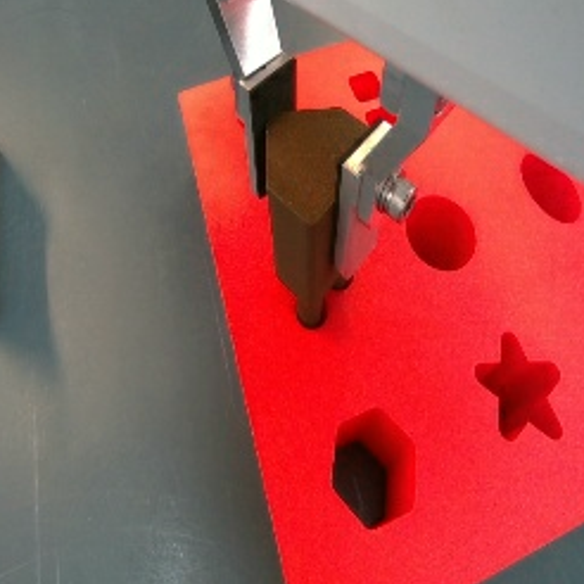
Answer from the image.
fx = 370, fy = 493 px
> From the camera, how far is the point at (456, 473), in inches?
5.7 in
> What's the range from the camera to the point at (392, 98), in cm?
10.3 cm
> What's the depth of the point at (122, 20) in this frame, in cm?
32.3 cm
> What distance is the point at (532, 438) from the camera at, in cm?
15.0 cm
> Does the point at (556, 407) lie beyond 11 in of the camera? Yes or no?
no
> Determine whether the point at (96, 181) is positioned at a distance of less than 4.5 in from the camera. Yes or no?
no
